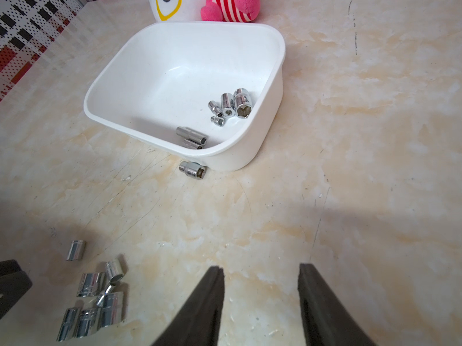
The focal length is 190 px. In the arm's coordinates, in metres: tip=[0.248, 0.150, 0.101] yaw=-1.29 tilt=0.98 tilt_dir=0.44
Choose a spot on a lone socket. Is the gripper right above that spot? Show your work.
Lone socket: at (193, 169)
Spot straight below the gripper: (282, 282)
Error right in the image ≈ -0.097 m
Error up in the image ≈ 0.109 m
Image right, in the arm's axes = (cos(yaw), sin(yaw)) = (cos(-1.29), sin(-1.29)) = (0.277, -0.961)
Image up, in the arm's axes = (-sin(yaw), cos(yaw)) = (0.961, 0.277)
Move = error right × image right + error up × image up = -0.097 × (0.277, -0.961) + 0.109 × (0.961, 0.277) = (0.078, 0.123) m
Target = tip + move = (0.248, 0.150) + (0.078, 0.123) = (0.326, 0.273) m
Distance to move = √(0.078² + 0.123²) = 0.146 m
Lined up (within 0.02 m)? 0.146 ≥ 0.02, so no
